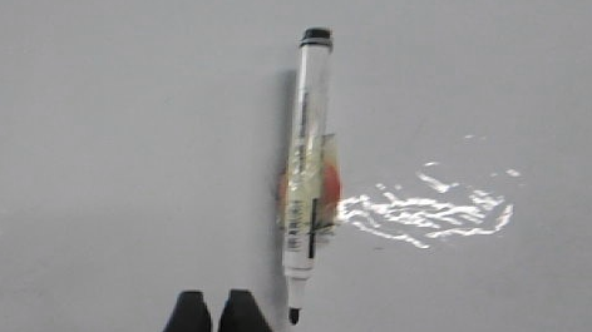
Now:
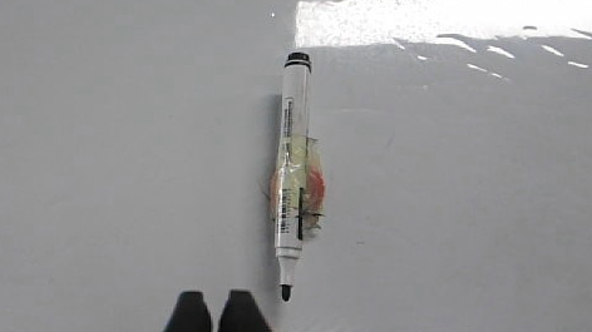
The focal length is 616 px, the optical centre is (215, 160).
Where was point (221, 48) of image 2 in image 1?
[222, 11]
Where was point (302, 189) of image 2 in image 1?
[316, 200]
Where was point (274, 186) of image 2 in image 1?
[284, 187]
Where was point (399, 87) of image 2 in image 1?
[432, 61]
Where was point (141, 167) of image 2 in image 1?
[132, 163]
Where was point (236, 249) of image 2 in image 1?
[241, 259]
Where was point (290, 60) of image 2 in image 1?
[307, 39]
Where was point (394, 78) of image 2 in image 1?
[426, 50]
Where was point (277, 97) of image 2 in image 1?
[291, 76]
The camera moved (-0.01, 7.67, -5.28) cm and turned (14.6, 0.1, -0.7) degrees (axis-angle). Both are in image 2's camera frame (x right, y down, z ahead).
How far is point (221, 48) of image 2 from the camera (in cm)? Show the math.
Same point in image 1: (222, 11)
Lens distortion: small
With the camera's turn undone = (222, 11) rotated by (-14.6, -0.1, 0.7) degrees = (222, 171)
Parallax in y = 171 − 48 = 123 px
Pixels from centre = 171 − 160 = 11 px
Depth = (focal length × move down − pixels from centre × move ahead) ÷ parallax = (616 × 7.67 − 11 × (-5.28)) ÷ 123 = (4724.72 − (-58.08)) ÷ 123 = 4782.8 ÷ 123 = 38.9 cm
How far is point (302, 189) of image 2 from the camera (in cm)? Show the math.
Same point in image 1: (316, 200)
Lens distortion: small
With the camera's turn undone = (316, 200) rotated by (-14.6, -0.1, 0.7) degrees = (319, 365)
Parallax in y = 365 − 189 = 176 px
Pixels from centre = 365 − 160 = 205 px
Depth = (focal length × move down − pixels from centre × move ahead) ÷ parallax = (616 × 7.67 − 205 × (-5.28)) ÷ 176 = (4724.72 − (-1082.4)) ÷ 176 = 5807.12 ÷ 176 = 33.0 cm
